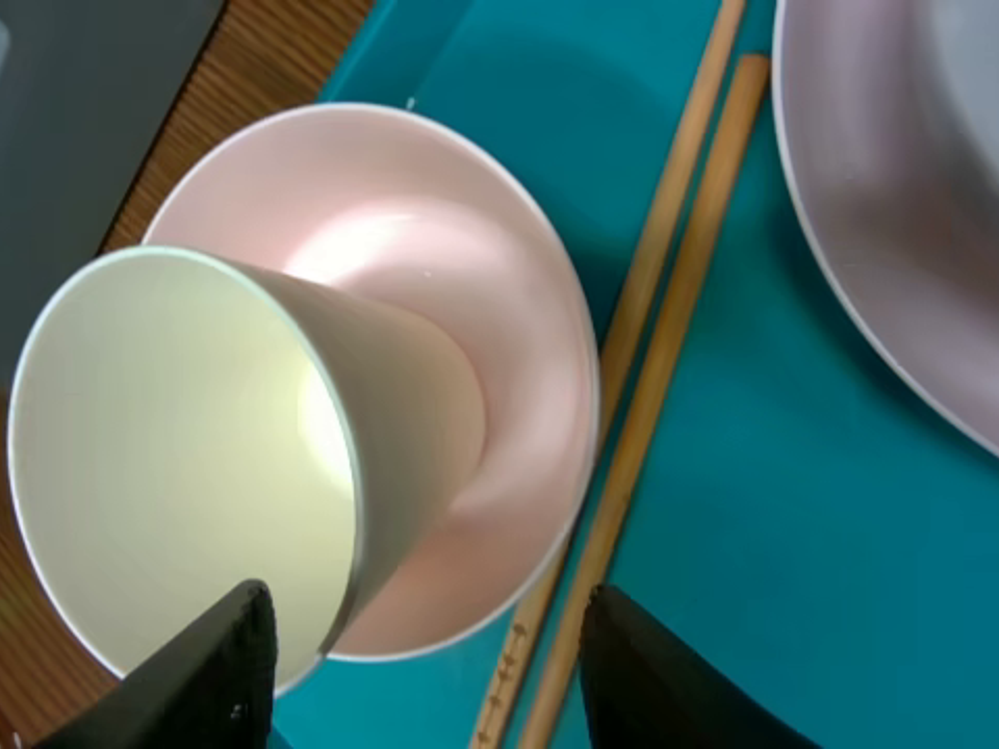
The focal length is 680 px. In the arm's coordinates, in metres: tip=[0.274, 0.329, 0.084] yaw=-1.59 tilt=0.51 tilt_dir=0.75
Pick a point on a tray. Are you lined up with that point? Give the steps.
Tray: pixel (868, 569)
Going straight down, the gripper lands at: (535, 499)
Gap right in the image ≈ 0.073 m
Gap up in the image ≈ -0.014 m
Image right, in the arm's axes = (cos(yaw), sin(yaw)) = (cos(-1.59), sin(-1.59)) = (-0.019, -1.000)
Image up, in the arm's axes = (-sin(yaw), cos(yaw)) = (1.000, -0.019)
Move = gap right * image right + gap up * image up = 0.073 * (-0.019, -1.000) + (-0.014) * (1.000, -0.019) = (-0.015, -0.073) m
Goal = tip + move = (0.274, 0.329) + (-0.015, -0.073) = (0.259, 0.256) m
Distance to move = sqrt((-0.015)^2 + (-0.073)^2) = 0.075 m
Lined up (within 0.02 m)? 0.075 >= 0.02, so no
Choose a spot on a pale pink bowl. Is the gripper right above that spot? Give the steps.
Pale pink bowl: pixel (350, 198)
Going straight down, the gripper lands at: (535, 499)
Gap right in the image ≈ -0.046 m
Gap up in the image ≈ 0.072 m
Image right, in the arm's axes = (cos(yaw), sin(yaw)) = (cos(-1.59), sin(-1.59)) = (-0.019, -1.000)
Image up, in the arm's axes = (-sin(yaw), cos(yaw)) = (1.000, -0.019)
Move = gap right * image right + gap up * image up = -0.046 * (-0.019, -1.000) + 0.072 * (1.000, -0.019) = (0.073, 0.045) m
Goal = tip + move = (0.274, 0.329) + (0.073, 0.045) = (0.347, 0.374) m
Distance to move = sqrt(0.073^2 + 0.045^2) = 0.086 m
Lined up (within 0.02 m)? 0.086 >= 0.02, so no
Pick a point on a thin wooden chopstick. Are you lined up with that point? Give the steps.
Thin wooden chopstick: pixel (752, 71)
Going straight down, the gripper lands at: (535, 499)
Gap right in the image ≈ 0.045 m
Gap up in the image ≈ 0.098 m
Image right, in the arm's axes = (cos(yaw), sin(yaw)) = (cos(-1.59), sin(-1.59)) = (-0.019, -1.000)
Image up, in the arm's axes = (-sin(yaw), cos(yaw)) = (1.000, -0.019)
Move = gap right * image right + gap up * image up = 0.045 * (-0.019, -1.000) + 0.098 * (1.000, -0.019) = (0.097, -0.047) m
Goal = tip + move = (0.274, 0.329) + (0.097, -0.047) = (0.371, 0.282) m
Distance to move = sqrt(0.097^2 + (-0.047)^2) = 0.108 m
Lined up (within 0.02 m)? 0.108 >= 0.02, so no
